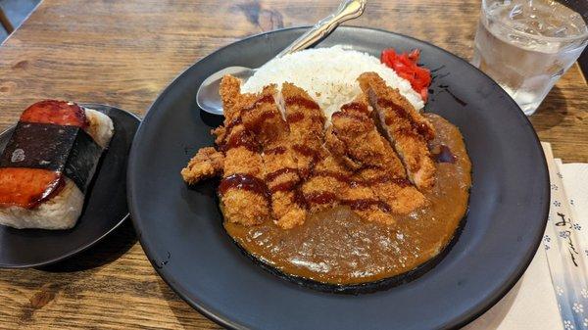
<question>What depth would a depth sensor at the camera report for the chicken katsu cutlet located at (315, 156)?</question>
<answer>15.6 inches.</answer>
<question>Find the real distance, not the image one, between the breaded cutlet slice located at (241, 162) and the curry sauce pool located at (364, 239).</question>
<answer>About 3.9 inches apart.</answer>
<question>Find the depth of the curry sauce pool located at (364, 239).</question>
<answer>I'd estimate 13.8 inches.</answer>
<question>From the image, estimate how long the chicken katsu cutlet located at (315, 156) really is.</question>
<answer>About 6.4 inches.</answer>
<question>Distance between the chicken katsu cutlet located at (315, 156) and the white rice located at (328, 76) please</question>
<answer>Approximately 3.4 inches.</answer>
